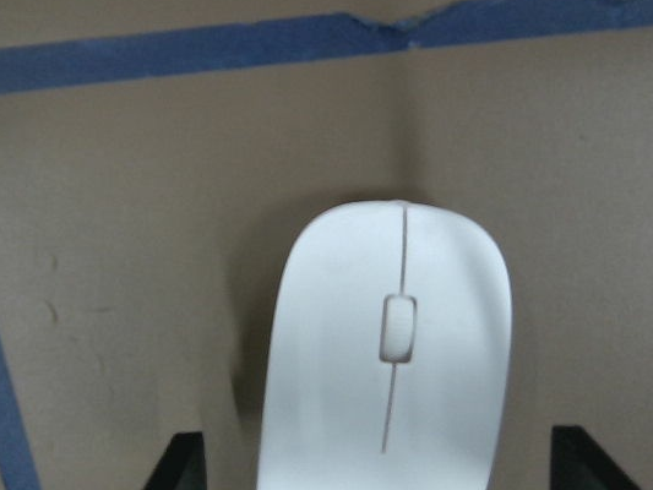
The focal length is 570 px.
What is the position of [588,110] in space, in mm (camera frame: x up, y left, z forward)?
(33, -65, 141)

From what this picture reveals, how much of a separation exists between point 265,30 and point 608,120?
87mm

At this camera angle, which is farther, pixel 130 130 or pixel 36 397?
pixel 36 397

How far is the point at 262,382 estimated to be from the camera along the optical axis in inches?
6.28

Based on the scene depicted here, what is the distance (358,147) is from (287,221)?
0.026 m

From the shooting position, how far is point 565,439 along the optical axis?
0.136 m

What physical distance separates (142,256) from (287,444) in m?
0.060

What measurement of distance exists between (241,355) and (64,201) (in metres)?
0.061

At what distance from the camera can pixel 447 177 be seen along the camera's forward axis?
14.4cm

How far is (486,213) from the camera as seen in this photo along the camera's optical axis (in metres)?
0.148

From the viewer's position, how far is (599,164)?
0.476ft

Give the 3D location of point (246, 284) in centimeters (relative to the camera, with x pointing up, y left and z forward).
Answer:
(-1.0, 2.1, 15.1)

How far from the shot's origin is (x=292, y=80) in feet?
0.445

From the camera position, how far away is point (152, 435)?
0.163m

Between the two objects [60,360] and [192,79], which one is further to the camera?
[60,360]

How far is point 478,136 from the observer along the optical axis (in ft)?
0.465

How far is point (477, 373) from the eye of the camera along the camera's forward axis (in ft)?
0.460

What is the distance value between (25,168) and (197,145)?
0.139ft

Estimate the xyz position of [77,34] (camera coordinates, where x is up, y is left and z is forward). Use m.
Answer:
(0.048, 0.057, 0.131)

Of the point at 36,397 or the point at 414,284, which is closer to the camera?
the point at 414,284

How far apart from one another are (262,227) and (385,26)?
2.25 inches
